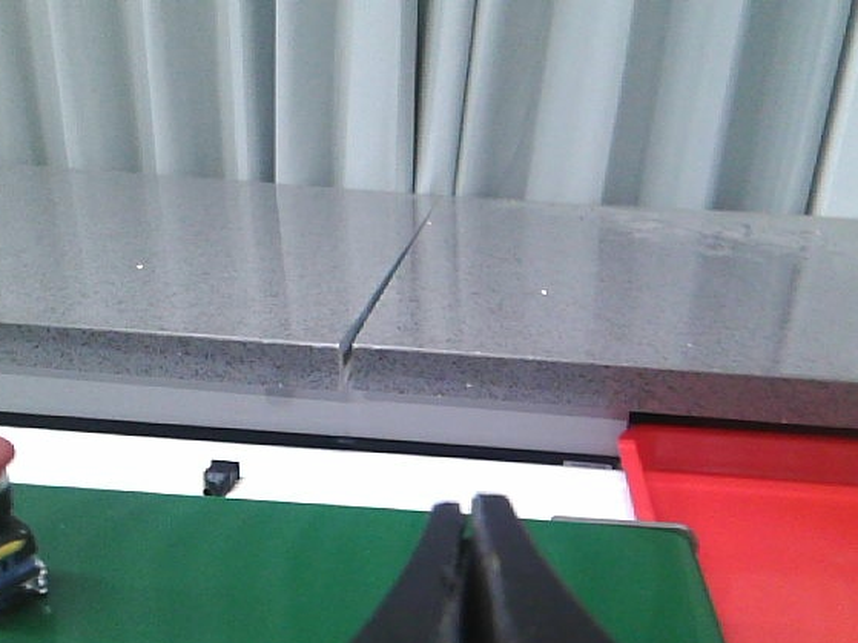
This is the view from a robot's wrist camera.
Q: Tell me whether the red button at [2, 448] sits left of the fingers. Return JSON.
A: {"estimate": true}
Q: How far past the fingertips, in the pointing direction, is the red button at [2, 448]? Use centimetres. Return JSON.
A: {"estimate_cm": 18.9}
